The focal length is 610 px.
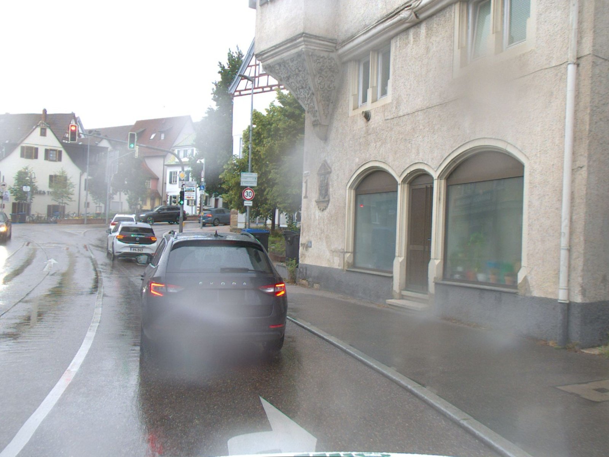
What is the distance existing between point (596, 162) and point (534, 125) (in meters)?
1.18

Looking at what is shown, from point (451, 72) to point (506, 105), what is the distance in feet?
5.56

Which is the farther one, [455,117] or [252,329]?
[455,117]

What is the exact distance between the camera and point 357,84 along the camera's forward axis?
1440 centimetres

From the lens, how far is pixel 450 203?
11.0m

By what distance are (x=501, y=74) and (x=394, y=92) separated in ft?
10.8

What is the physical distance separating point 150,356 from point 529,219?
5629mm

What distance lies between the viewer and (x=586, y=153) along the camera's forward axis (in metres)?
8.03

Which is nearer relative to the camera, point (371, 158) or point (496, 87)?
point (496, 87)

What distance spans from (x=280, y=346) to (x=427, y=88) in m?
6.59

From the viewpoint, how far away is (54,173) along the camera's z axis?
71.5 metres

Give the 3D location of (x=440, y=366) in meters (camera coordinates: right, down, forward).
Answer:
(2.43, 2.36, 10.98)

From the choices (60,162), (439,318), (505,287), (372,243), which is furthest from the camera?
(60,162)

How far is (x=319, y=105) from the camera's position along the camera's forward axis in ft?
49.8

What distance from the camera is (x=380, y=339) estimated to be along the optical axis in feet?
27.8

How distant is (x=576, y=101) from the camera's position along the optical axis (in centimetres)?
810

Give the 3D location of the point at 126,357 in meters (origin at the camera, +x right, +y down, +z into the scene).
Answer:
(-1.83, 1.27, 6.36)

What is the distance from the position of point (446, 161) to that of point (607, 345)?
4.25m

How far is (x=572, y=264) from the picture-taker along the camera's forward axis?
8038 mm

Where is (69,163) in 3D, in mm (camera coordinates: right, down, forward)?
(-27567, -7297, 72303)

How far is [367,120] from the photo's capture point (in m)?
13.7

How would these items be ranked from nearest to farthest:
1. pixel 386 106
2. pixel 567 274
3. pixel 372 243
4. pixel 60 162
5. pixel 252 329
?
pixel 252 329
pixel 567 274
pixel 386 106
pixel 372 243
pixel 60 162

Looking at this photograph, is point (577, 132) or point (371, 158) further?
point (371, 158)
